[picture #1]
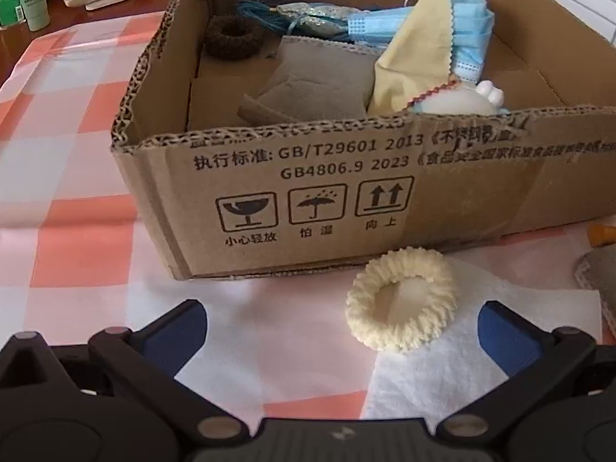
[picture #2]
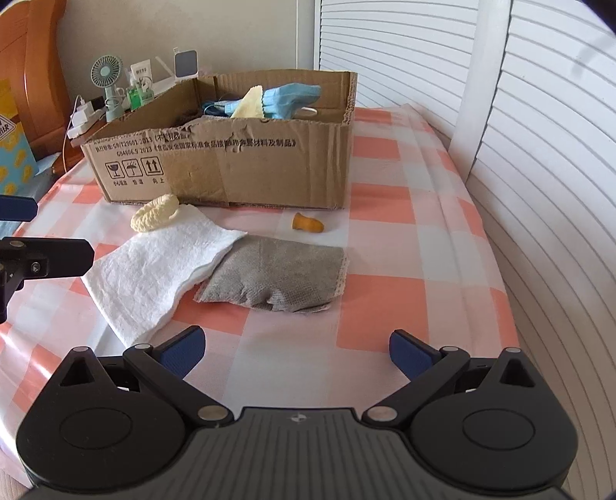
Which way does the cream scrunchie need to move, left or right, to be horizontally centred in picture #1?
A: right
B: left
B
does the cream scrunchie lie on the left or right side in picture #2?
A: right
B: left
B
